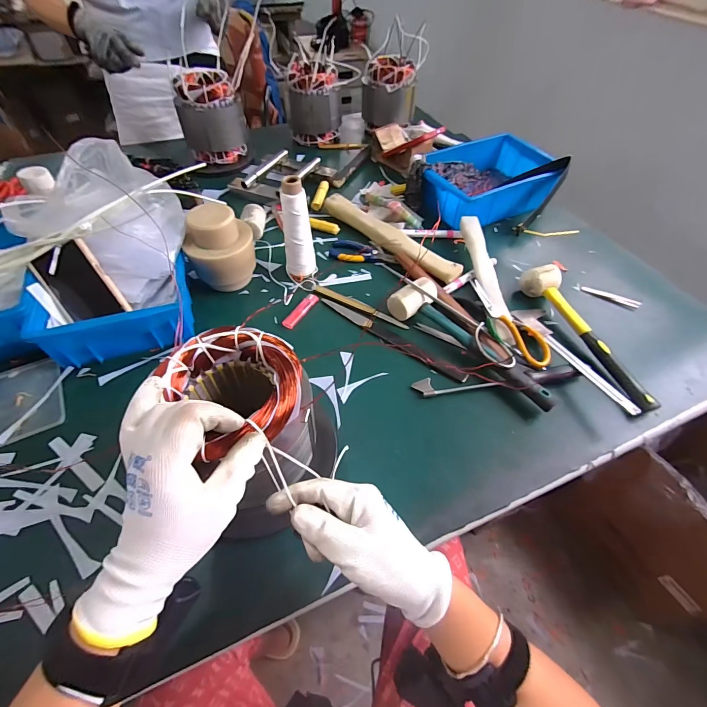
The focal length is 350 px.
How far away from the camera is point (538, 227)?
3.005 feet

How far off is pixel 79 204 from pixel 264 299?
29.4 centimetres

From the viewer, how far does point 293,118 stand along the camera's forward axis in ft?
3.18

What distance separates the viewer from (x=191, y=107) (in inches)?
31.78

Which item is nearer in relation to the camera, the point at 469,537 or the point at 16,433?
the point at 16,433

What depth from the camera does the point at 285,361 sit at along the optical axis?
32.5 cm

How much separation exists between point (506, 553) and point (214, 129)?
1.42 metres

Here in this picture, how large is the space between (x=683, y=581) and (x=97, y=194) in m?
1.44

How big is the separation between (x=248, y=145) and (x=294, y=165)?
0.549 feet

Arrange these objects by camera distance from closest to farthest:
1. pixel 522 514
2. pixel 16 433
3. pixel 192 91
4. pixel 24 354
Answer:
pixel 16 433 < pixel 24 354 < pixel 192 91 < pixel 522 514

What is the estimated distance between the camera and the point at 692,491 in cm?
76.1

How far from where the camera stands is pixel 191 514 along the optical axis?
0.795 ft

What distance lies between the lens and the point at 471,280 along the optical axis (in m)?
0.62

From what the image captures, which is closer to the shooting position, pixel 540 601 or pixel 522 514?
pixel 540 601

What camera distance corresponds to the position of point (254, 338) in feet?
1.12

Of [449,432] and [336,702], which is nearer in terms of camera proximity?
[449,432]

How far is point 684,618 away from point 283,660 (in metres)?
1.10

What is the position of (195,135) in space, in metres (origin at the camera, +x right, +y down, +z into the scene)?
(-0.387, -0.533, 0.862)

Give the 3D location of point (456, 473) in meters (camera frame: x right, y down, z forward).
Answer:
(0.132, 0.154, 0.452)

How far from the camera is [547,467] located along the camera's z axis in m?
0.46

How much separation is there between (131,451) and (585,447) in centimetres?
52.8

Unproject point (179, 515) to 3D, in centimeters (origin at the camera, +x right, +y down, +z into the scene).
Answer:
(-11.7, 11.0, 23.8)

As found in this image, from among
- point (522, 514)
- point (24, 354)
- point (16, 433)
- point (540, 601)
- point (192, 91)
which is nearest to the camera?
point (16, 433)
